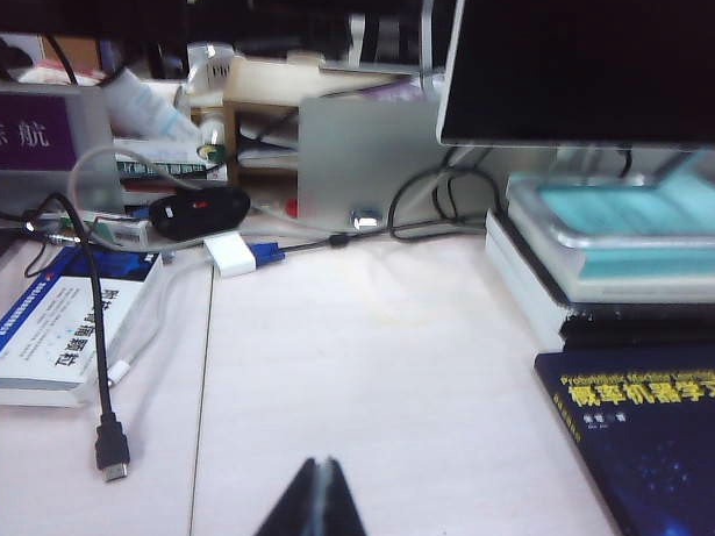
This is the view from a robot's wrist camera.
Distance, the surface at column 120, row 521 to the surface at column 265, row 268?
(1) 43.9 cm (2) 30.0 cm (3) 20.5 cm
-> (2)
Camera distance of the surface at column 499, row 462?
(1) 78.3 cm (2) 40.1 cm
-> (2)
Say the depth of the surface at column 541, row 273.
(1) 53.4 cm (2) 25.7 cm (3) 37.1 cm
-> (1)
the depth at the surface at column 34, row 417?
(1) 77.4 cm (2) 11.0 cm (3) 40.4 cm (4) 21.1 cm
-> (3)
